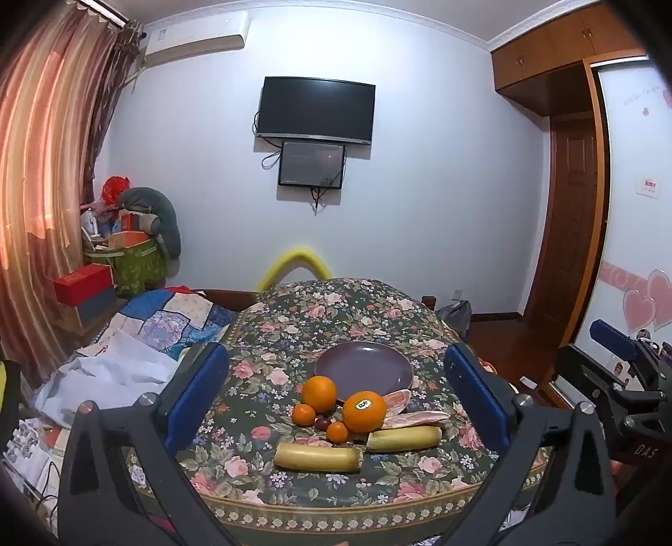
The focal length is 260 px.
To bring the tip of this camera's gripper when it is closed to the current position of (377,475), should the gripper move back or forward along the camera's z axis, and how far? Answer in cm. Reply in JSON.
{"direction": "forward", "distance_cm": 13.0}

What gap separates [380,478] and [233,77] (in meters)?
2.07

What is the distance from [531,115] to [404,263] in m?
1.94

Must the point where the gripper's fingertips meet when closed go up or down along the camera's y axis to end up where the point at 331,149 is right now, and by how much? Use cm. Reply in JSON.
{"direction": "up", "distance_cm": 78.6}

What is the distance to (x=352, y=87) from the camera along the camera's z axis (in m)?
1.37

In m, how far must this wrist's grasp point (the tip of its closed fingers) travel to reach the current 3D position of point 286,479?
0.27

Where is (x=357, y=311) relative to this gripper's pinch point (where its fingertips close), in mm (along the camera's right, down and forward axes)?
(68, 96, 705)

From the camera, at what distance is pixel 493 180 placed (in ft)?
5.59

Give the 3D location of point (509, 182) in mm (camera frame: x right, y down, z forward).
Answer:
(1447, -736, 1718)

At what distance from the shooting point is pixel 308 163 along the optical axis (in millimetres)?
1485

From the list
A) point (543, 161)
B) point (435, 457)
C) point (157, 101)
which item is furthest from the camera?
point (543, 161)

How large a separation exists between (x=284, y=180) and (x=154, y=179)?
3.248 feet

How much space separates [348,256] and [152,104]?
1.93 meters

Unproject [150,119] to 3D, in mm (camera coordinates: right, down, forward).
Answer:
(-1376, -1120, 1294)

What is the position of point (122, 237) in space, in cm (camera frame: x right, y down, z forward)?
(-127.7, -20.1, 113.8)

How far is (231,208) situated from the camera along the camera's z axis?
5.189 ft

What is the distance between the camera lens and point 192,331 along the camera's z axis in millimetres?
874

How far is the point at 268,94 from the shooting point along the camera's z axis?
1326 millimetres

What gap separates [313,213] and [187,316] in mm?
1031

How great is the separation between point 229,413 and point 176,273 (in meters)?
1.67

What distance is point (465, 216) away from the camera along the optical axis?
69.74 inches

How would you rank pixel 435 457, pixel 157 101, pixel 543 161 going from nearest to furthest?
pixel 435 457
pixel 157 101
pixel 543 161

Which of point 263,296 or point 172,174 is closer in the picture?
point 263,296

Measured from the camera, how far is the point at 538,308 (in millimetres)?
1821

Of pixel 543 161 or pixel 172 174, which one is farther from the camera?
pixel 543 161

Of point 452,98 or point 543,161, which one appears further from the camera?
point 543,161

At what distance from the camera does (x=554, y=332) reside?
61.30 inches
